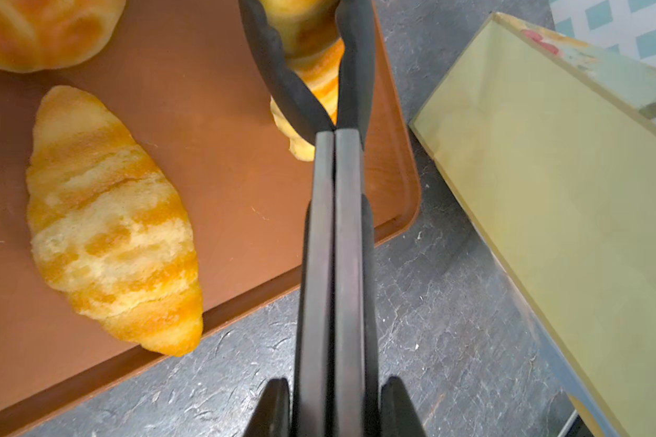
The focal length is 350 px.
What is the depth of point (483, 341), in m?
0.376
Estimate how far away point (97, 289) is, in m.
0.164
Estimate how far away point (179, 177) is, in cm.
22.2
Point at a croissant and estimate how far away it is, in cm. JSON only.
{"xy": [114, 253], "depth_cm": 16.2}
